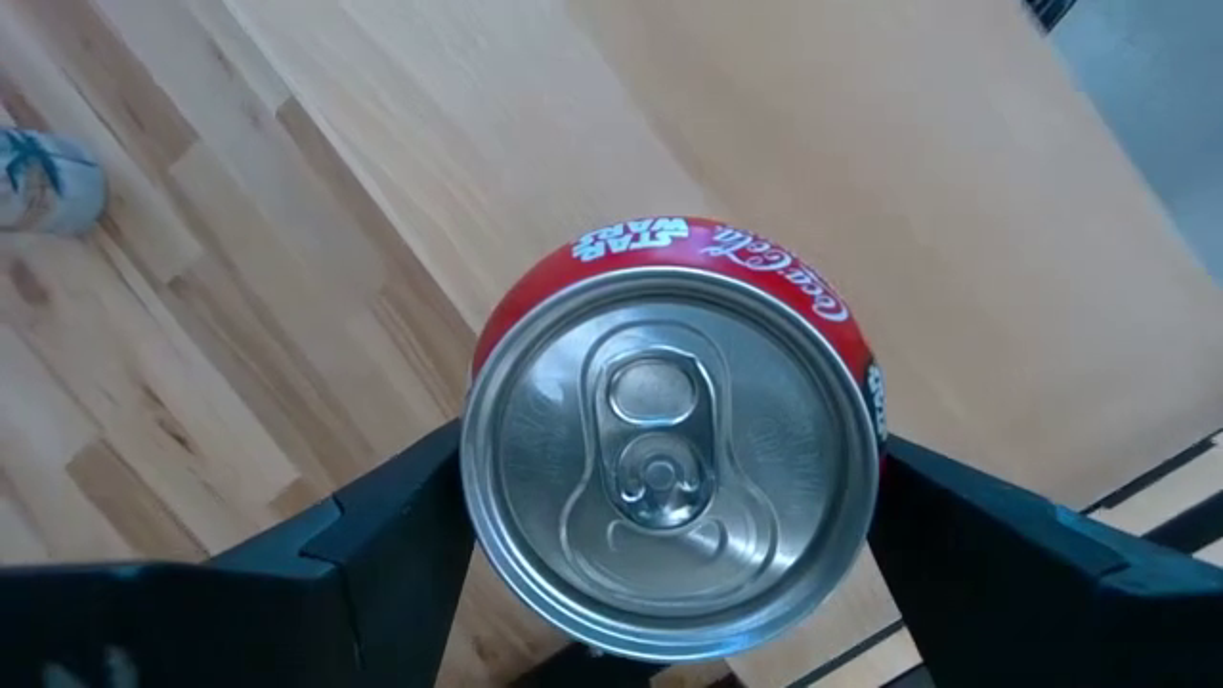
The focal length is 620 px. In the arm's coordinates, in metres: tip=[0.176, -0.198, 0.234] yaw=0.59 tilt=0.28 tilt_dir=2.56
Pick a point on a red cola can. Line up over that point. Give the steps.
Red cola can: at (667, 450)
Going straight down, the gripper lands at: (683, 448)
Gap right in the picture ≈ -0.001 m
Gap up in the picture ≈ 0.007 m
Picture right, in the arm's axes = (cos(yaw), sin(yaw)) = (cos(0.59), sin(0.59)) = (0.831, 0.556)
Picture up, in the arm's axes = (-sin(yaw), cos(yaw)) = (-0.556, 0.831)
Move = gap right * picture right + gap up * picture up = -0.001 * (0.831, 0.556) + 0.007 * (-0.556, 0.831) = (-0.005, 0.005) m
New position = tip + move = (0.176, -0.198) + (-0.005, 0.005) = (0.171, -0.193) m
Distance to move = sqrt((-0.005)^2 + 0.005^2) = 0.007 m
Lined up already (within 0.02 m)? 0.007 < 0.02, so yes
